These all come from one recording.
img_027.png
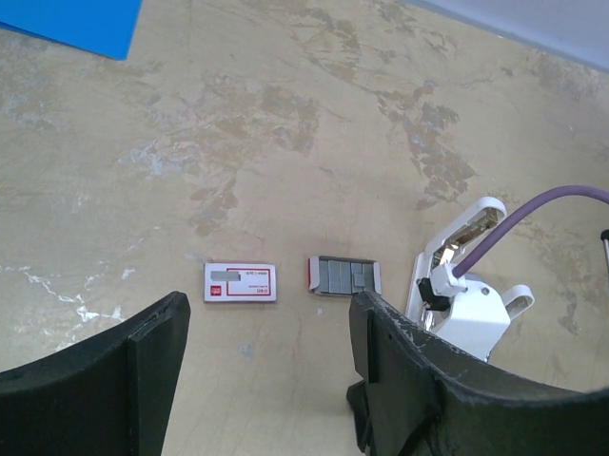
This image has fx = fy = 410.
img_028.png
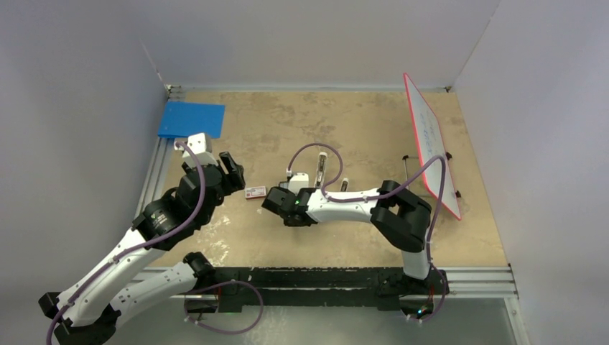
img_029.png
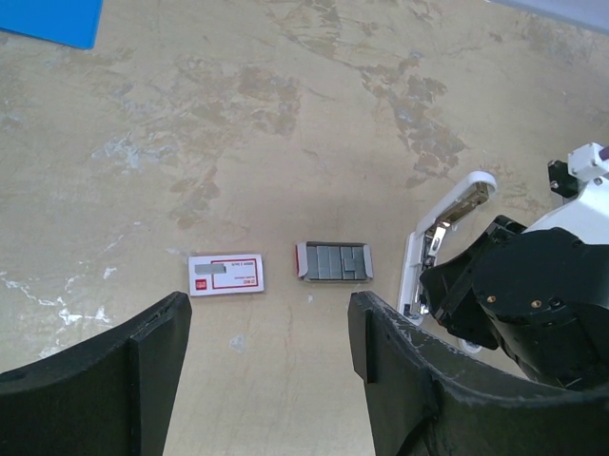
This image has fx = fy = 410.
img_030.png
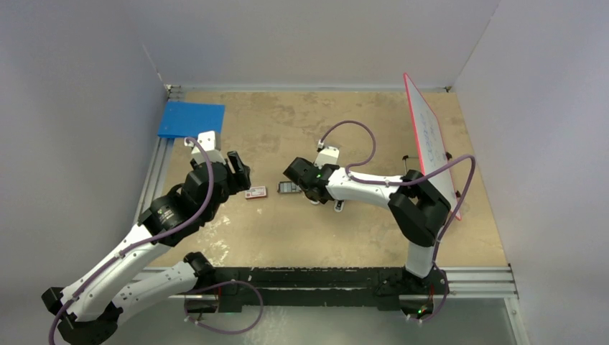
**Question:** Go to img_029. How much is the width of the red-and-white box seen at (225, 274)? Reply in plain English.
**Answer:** My estimate is 3.6 cm.

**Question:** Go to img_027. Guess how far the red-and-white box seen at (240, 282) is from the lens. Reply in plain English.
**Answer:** About 39.2 cm.

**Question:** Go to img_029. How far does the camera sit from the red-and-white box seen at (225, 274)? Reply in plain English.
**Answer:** I'd estimate 38.1 cm.

